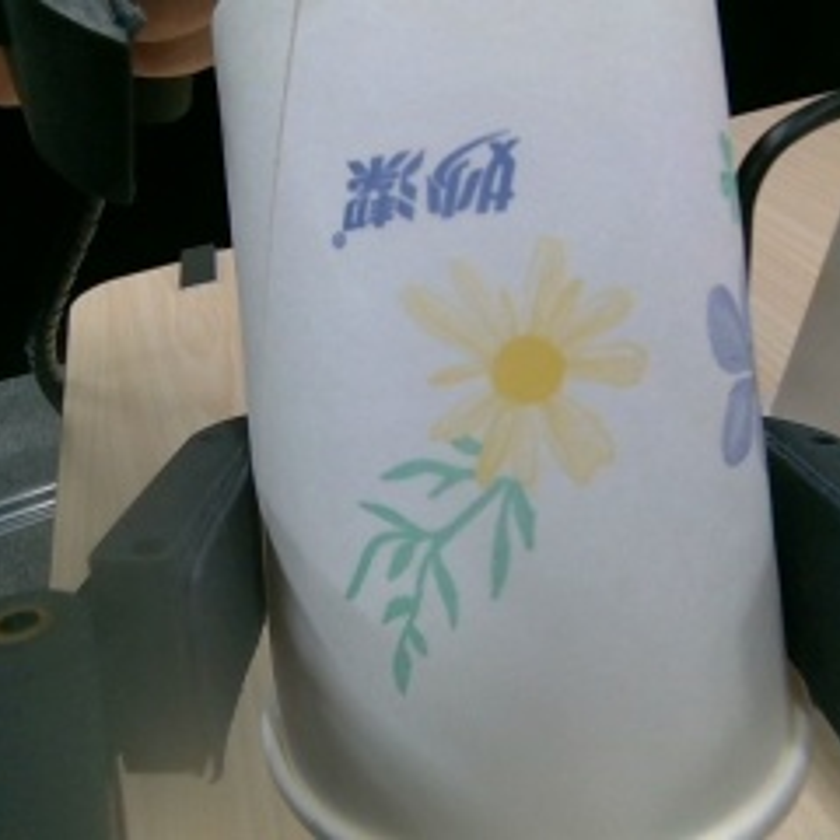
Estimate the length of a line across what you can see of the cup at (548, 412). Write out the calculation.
Physical size: about 4.8 cm
Endpoints: (255, 434), (754, 398)
Size in the image = sqrt((754 - 255)^2 + (434 - 398)^2) = 500 px
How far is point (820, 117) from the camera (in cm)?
17.7
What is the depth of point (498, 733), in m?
0.07
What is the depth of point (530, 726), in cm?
6.7
